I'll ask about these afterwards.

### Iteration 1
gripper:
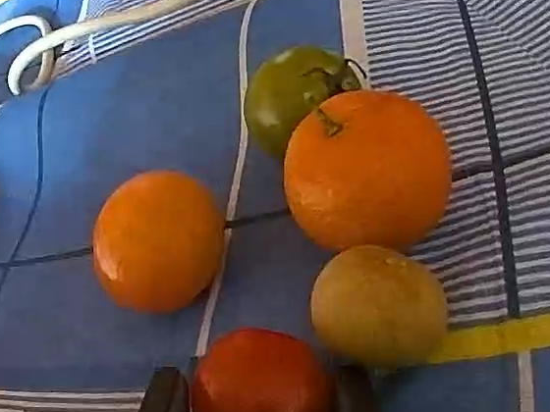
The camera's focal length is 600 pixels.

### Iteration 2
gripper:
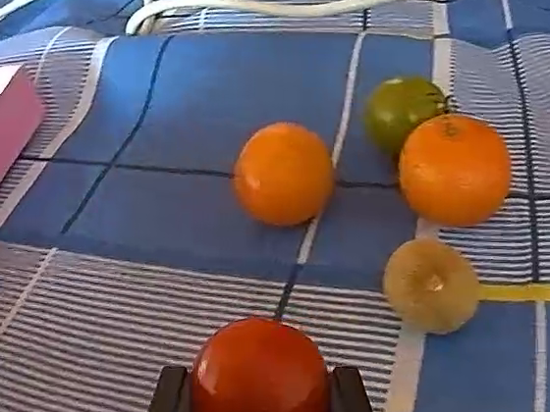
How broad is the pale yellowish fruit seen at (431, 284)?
2.9 centimeters
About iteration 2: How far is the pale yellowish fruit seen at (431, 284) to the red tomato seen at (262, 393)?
7.2 centimeters
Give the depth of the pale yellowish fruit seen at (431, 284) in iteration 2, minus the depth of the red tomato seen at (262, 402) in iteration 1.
5.3 centimeters
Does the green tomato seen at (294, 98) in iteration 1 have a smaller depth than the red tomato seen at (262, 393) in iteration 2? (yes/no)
no
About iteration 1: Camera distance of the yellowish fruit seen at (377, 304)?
11.4 centimeters
